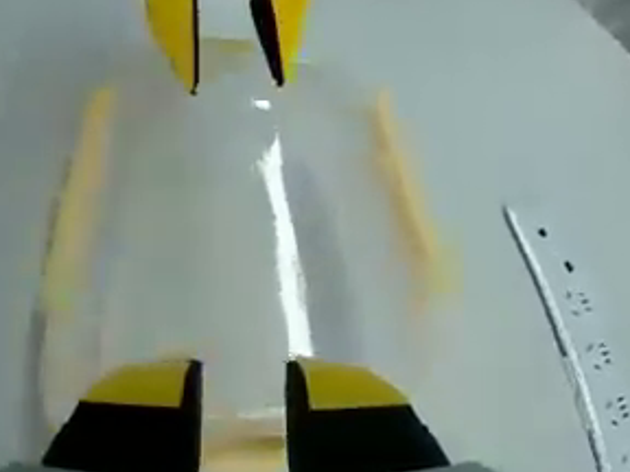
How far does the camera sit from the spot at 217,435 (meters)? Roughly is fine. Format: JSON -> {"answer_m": 0.20}
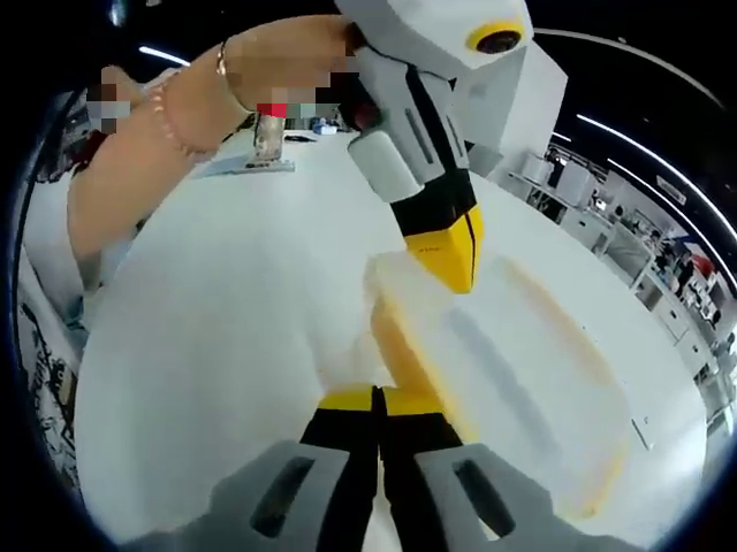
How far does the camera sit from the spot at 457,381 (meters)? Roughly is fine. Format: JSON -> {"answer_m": 0.18}
